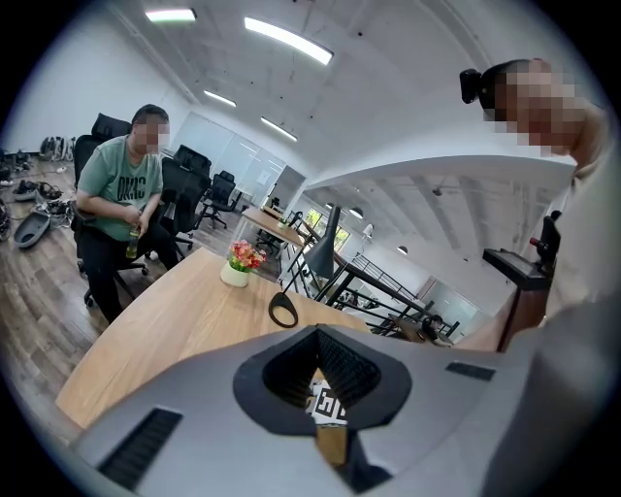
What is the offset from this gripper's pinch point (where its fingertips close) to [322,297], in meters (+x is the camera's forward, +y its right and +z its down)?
(1.319, 0.098, 0.443)

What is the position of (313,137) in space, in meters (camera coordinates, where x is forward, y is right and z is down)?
(4.127, 0.058, -3.643)

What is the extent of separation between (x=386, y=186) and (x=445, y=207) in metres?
1.80

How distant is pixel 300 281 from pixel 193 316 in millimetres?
1752

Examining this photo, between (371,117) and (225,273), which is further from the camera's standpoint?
(371,117)

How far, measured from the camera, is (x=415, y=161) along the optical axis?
1043mm

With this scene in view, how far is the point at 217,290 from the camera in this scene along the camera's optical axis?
499 millimetres

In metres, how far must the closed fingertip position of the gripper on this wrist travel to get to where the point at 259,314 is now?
0.52

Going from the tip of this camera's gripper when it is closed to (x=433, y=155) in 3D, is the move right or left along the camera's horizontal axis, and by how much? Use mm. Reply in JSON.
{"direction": "right", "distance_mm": 975}

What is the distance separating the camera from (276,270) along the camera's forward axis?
261.5 centimetres

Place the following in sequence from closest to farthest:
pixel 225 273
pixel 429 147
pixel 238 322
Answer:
1. pixel 238 322
2. pixel 225 273
3. pixel 429 147

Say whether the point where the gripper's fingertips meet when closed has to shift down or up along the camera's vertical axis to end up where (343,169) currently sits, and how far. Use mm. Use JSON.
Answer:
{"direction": "up", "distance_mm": 1638}

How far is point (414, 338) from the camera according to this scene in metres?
1.43

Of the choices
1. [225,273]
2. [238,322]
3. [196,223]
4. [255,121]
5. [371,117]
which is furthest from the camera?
[255,121]

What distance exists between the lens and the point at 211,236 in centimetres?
221.2

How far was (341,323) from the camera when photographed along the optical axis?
82.2 centimetres

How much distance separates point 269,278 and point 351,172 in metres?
2.16

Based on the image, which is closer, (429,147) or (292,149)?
(429,147)

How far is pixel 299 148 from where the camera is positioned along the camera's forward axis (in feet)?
14.37

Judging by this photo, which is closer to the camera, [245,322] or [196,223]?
[245,322]

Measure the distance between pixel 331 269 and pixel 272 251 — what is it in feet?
9.37

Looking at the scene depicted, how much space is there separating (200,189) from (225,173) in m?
2.12

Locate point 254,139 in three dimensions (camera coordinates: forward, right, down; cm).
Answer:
(398.6, -188.8, -359.6)

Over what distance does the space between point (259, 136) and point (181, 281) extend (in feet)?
17.67

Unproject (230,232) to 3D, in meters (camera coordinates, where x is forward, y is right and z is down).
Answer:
(2.815, -1.702, -0.331)

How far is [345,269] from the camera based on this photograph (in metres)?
1.34

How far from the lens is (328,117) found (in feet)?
9.78
